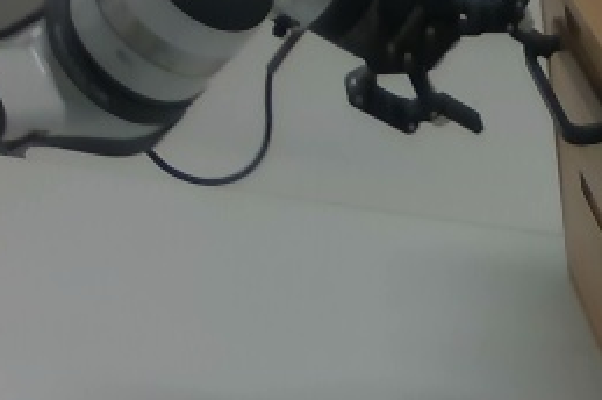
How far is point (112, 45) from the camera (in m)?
0.809
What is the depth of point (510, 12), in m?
0.977
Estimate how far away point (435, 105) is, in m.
1.016
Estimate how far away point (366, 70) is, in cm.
99.5
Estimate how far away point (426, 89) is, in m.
0.999
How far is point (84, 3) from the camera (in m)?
0.814
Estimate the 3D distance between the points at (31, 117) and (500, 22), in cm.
33.1
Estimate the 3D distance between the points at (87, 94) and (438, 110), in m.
0.276
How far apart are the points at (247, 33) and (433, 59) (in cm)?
20.0
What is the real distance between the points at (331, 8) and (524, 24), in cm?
14.2
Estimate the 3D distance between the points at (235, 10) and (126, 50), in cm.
6.8
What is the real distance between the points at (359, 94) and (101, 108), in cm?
21.4
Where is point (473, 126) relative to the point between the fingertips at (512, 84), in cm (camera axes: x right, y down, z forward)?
-2.9, 3.0, 0.6
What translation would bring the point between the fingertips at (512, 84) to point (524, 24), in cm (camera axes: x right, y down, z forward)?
0.6, -3.6, -4.4
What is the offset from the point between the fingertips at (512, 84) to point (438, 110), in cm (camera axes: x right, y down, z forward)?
-5.4, 2.0, -1.1
